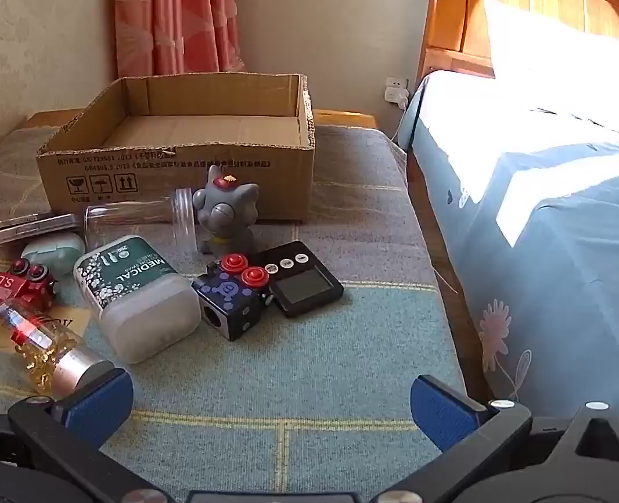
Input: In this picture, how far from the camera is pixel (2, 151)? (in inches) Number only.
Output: 19.0
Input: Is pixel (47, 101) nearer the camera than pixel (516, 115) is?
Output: yep
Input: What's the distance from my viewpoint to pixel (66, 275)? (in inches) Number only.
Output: 12.5
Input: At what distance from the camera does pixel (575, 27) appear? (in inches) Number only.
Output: 49.1
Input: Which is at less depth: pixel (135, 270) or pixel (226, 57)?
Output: pixel (135, 270)
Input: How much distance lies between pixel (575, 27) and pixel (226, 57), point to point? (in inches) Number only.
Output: 50.8
